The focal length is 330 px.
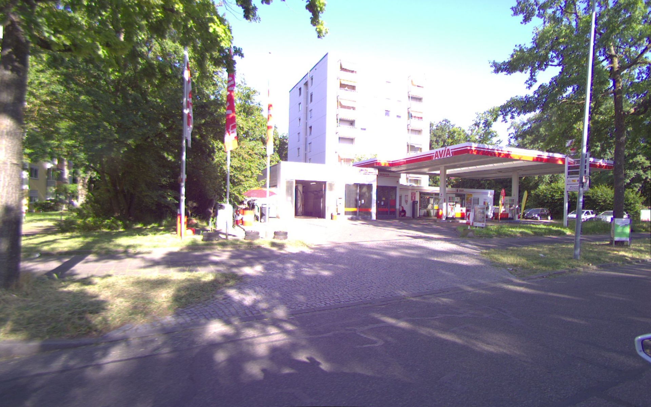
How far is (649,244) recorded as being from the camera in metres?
14.3

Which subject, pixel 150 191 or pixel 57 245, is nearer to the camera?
pixel 57 245

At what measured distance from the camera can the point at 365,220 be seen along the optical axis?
2568 centimetres

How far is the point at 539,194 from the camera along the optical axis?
142 feet

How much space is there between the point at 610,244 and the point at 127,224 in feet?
71.5

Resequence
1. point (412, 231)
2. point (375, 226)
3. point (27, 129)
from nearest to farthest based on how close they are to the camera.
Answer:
1. point (27, 129)
2. point (412, 231)
3. point (375, 226)

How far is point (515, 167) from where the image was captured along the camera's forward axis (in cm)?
3108

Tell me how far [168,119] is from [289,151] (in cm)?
5332

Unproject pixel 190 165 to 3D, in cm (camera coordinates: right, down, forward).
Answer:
(-771, -216, 1869)

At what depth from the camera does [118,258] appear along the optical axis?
8.58 m

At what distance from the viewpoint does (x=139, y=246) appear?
1004 cm

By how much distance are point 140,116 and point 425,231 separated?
1455cm

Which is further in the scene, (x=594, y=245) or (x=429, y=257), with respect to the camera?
(x=594, y=245)

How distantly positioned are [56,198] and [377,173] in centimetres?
4084

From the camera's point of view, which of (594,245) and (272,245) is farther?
(594,245)

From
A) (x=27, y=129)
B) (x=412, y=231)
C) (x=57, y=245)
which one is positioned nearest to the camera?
(x=27, y=129)

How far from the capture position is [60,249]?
914cm

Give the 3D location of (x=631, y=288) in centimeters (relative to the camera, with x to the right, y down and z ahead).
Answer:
(632, 164, 694)

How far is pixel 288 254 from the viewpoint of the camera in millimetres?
10219

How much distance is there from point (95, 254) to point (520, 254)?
12915 mm

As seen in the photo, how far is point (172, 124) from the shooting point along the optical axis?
589 inches

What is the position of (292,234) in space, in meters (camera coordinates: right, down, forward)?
(-1.54, 1.21, 14.49)

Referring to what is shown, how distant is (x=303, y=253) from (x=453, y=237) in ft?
28.2
